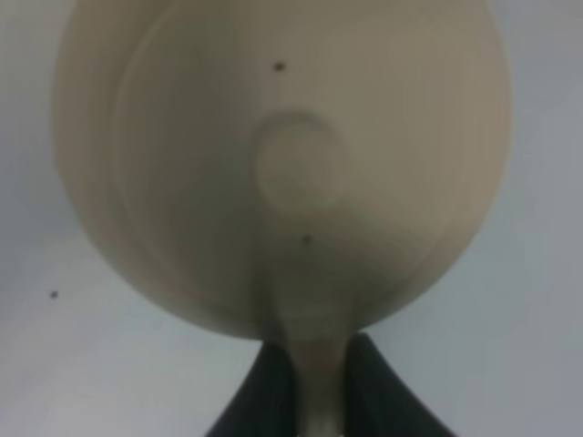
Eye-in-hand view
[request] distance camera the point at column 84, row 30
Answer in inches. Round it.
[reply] about 6 inches
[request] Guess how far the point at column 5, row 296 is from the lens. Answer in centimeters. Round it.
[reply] about 18 centimeters
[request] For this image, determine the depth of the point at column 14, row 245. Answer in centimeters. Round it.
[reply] about 17 centimeters
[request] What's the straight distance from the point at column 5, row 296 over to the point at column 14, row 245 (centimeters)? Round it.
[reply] about 2 centimeters
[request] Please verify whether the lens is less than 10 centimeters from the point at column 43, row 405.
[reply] no
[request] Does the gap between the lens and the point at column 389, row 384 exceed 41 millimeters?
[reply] yes
